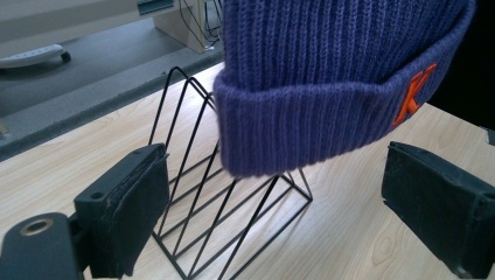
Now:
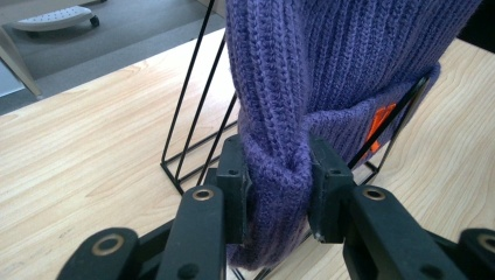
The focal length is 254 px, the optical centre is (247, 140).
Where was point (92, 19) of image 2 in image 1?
[63, 54]
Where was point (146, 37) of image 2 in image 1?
[118, 71]
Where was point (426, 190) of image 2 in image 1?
[349, 213]
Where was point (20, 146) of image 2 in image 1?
[2, 198]
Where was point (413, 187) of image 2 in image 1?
[339, 211]
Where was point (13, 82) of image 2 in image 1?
out of view
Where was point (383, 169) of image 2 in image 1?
[316, 198]
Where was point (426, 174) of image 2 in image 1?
[350, 199]
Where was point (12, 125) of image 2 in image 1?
out of view
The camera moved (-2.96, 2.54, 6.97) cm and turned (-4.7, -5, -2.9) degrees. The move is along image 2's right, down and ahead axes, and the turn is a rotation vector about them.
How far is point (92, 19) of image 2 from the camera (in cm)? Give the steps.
Same point in image 1: (63, 54)
Lens distortion: small
With the camera's turn undone = (63, 54) rotated by (4.7, 5, 2.9) degrees = (95, 27)
Parallax in y = 27 − 19 = 8 px, too small to triangulate
Depth ≈ 150.8 cm
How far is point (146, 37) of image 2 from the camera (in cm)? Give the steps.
Same point in image 1: (118, 71)
Lens distortion: small
With the camera's turn undone = (118, 71) rotated by (4.7, 5, 2.9) degrees = (146, 45)
Parallax in y = 45 − 37 = 8 px, too small to triangulate
Depth ≈ 147.8 cm
